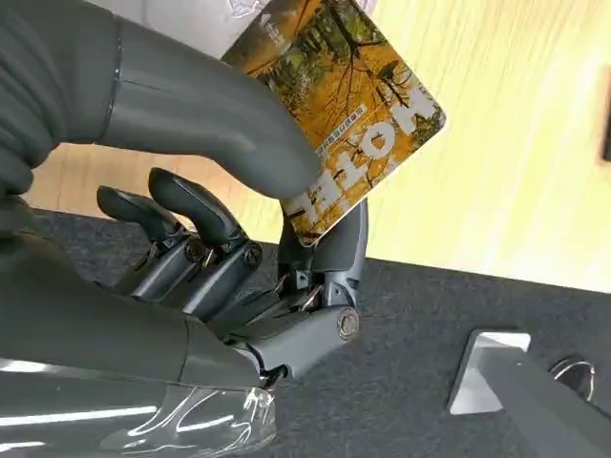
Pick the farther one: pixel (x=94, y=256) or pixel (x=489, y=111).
pixel (x=94, y=256)
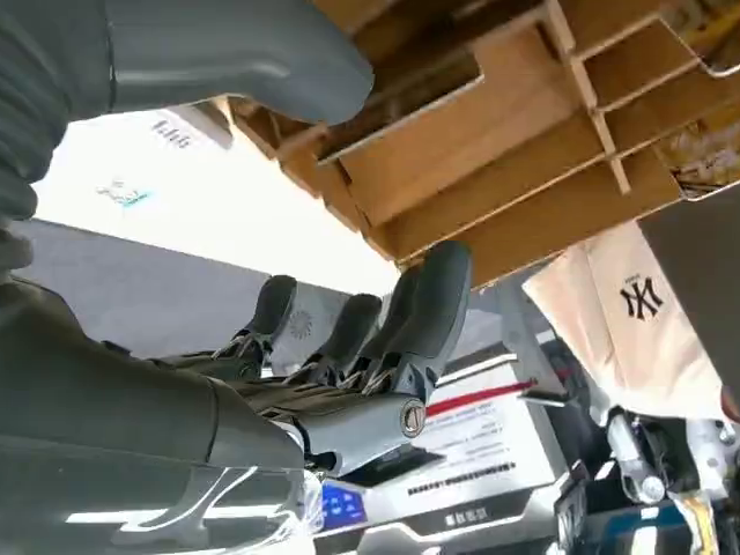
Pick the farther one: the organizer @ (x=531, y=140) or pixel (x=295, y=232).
pixel (x=295, y=232)
